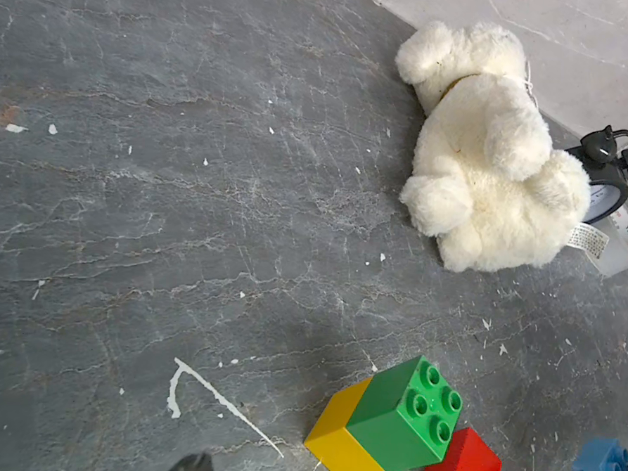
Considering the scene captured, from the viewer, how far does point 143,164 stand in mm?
285

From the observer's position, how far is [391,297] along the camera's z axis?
33.8 centimetres

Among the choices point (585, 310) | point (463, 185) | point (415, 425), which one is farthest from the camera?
point (585, 310)

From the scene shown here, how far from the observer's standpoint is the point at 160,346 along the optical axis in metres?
0.25

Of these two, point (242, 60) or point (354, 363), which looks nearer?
point (354, 363)

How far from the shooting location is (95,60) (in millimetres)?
298

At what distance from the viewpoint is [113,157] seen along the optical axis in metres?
0.28

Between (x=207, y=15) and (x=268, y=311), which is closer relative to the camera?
(x=268, y=311)

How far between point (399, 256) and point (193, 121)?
6.51 inches

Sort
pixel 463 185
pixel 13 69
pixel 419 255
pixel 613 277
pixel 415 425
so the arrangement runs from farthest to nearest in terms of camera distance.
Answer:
pixel 613 277
pixel 419 255
pixel 463 185
pixel 13 69
pixel 415 425

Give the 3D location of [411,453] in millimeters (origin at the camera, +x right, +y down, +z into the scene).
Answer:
(45, 93, 215)

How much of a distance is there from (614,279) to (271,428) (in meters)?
0.52

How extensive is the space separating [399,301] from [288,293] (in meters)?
0.09

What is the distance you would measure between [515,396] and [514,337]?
0.05m

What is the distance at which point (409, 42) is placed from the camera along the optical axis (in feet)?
1.41

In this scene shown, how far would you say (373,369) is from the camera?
0.30 metres

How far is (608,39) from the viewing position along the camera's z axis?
0.59 meters

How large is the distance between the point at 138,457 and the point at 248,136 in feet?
0.61

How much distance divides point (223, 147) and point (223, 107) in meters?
0.03

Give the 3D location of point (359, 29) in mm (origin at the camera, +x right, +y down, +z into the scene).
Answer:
(47, -192, 464)

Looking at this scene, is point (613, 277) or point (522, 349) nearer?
point (522, 349)

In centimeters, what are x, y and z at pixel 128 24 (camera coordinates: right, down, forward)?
(-10.9, -12.2, 32.1)

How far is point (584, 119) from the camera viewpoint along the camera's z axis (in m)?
0.73
